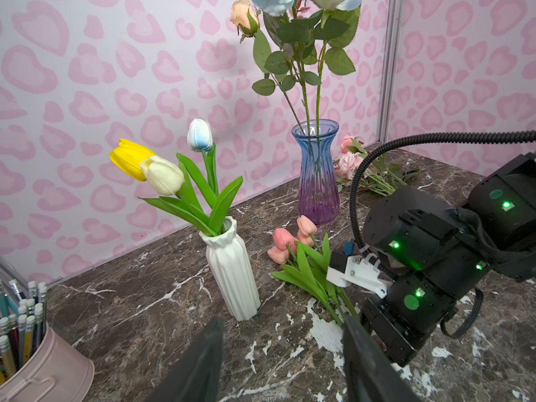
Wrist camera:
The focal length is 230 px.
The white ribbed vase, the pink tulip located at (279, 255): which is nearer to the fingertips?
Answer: the white ribbed vase
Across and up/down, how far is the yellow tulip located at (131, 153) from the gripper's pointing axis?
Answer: 15.7 cm to the left and 2.2 cm up
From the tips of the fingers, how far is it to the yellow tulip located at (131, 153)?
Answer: 23.1 cm
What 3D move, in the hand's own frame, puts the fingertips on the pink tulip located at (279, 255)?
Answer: 0.6 cm to the left, 22.5 cm down and 31.3 cm forward
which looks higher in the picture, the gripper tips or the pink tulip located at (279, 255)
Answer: the pink tulip located at (279, 255)
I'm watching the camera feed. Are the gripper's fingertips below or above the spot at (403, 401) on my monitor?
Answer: above
